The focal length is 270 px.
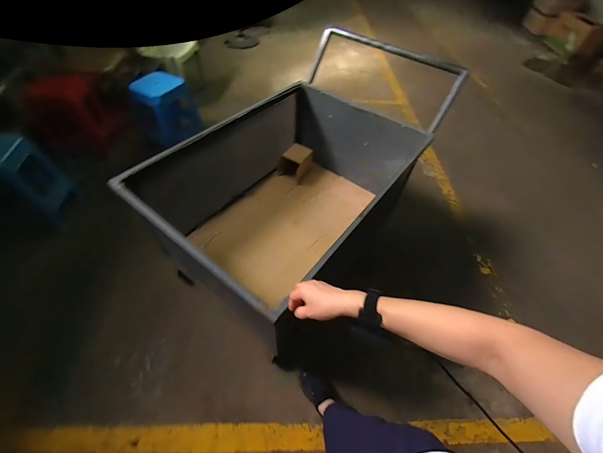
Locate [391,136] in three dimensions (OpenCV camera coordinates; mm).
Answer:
(439, -439, 1334)

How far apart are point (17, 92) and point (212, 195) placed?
142.4 centimetres

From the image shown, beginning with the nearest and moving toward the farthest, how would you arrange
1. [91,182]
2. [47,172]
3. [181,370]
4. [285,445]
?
1. [285,445]
2. [181,370]
3. [47,172]
4. [91,182]

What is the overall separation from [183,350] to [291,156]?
112.2cm

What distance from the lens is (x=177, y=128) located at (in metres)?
1.904

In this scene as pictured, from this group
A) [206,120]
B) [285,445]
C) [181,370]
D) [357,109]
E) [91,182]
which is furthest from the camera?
[206,120]

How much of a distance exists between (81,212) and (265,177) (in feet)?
3.829

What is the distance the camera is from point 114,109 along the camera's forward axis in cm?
193.1

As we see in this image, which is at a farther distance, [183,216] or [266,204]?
[266,204]

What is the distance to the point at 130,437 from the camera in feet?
3.312

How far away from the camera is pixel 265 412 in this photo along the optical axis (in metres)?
1.125

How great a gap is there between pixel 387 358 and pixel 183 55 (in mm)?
2539

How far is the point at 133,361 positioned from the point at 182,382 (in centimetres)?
23.0

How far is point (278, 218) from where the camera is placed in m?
1.491

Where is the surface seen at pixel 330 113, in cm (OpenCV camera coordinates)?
(15.5, -59.7, 143.6)

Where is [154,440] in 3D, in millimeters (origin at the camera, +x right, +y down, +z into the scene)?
(-548, 798, 1016)

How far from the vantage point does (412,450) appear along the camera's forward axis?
1.398 ft

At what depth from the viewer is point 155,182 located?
1160 mm

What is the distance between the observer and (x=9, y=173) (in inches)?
53.13

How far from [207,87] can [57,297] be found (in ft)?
6.510

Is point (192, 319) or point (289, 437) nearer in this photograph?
point (289, 437)

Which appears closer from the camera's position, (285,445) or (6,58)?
(285,445)

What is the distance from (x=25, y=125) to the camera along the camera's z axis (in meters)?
1.629
